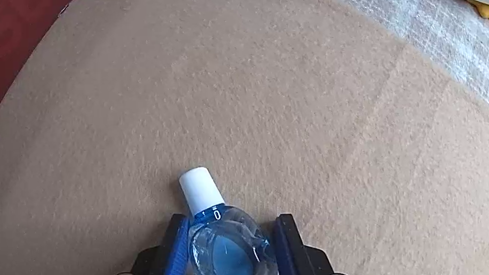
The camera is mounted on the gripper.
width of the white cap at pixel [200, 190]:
1.3 cm
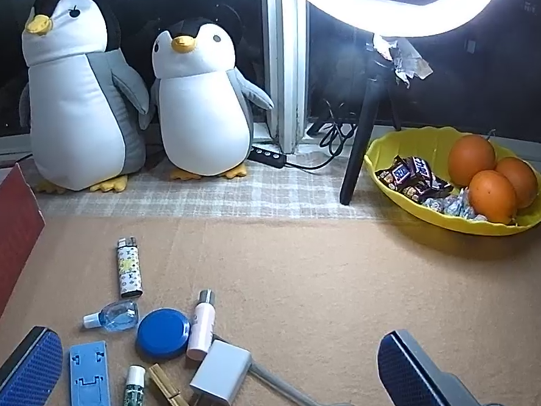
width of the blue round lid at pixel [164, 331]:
4.9 cm
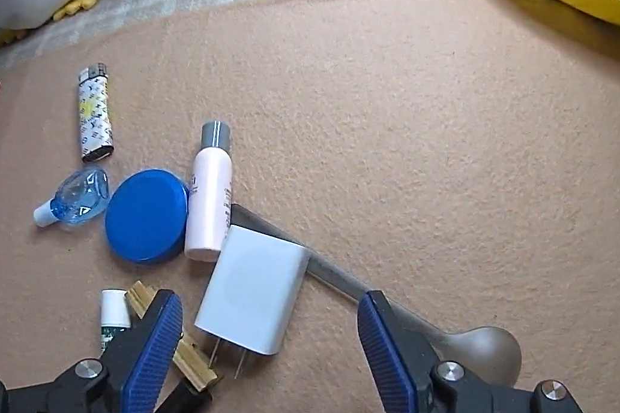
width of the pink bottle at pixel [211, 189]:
2.0 cm
